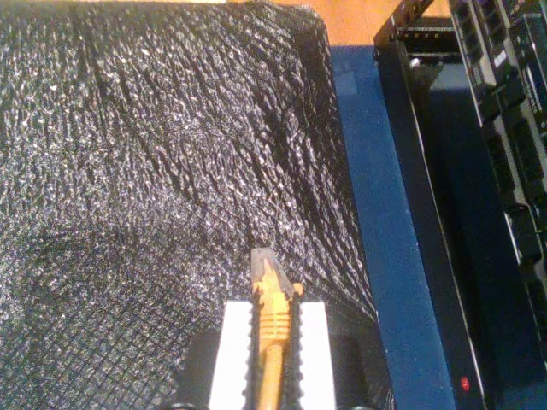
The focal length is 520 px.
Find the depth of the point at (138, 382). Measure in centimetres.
38
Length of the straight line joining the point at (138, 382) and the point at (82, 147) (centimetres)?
18
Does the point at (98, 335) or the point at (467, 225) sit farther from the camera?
point at (467, 225)
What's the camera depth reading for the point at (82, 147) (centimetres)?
40
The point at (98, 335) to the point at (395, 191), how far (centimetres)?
30
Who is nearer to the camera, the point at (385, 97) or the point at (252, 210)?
point at (252, 210)
